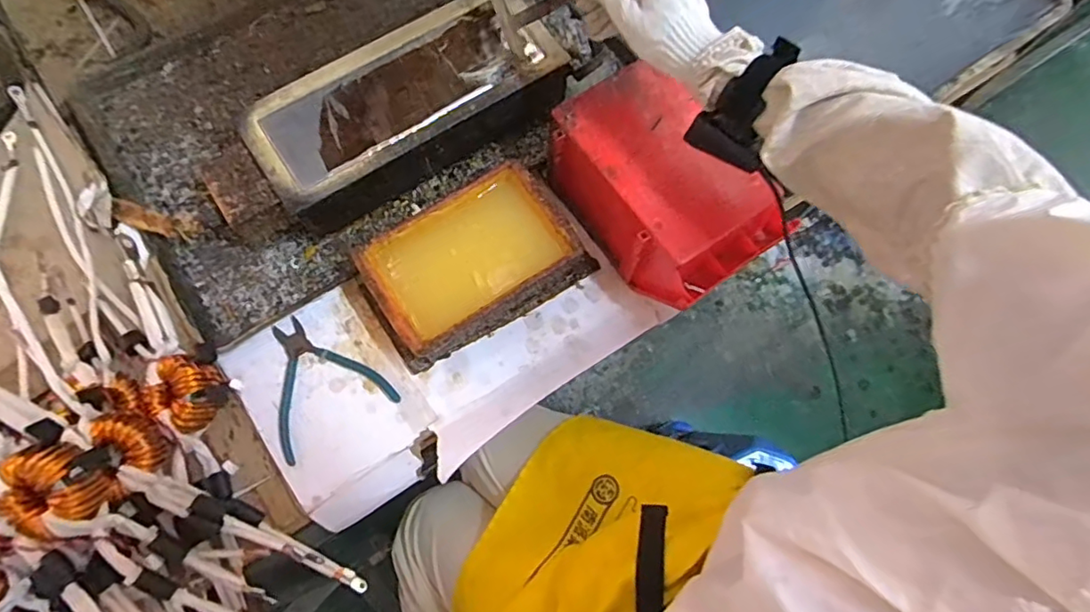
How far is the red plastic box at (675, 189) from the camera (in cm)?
59.0
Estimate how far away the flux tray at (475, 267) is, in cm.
59.9
